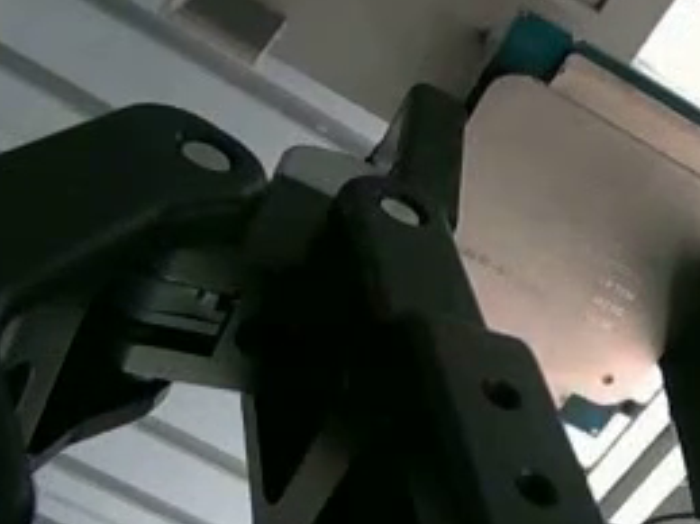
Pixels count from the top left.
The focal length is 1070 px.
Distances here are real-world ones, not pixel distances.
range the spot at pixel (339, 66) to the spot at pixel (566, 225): 244 millimeters
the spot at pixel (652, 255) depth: 142 millimeters
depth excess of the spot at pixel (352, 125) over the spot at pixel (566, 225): 250 millimeters
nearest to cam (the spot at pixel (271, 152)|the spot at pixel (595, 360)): the spot at pixel (595, 360)
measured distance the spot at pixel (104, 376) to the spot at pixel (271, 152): 302 millimeters
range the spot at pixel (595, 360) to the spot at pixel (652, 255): 18 millimeters
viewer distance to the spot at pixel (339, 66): 376 millimeters
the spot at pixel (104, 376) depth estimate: 104 millimeters
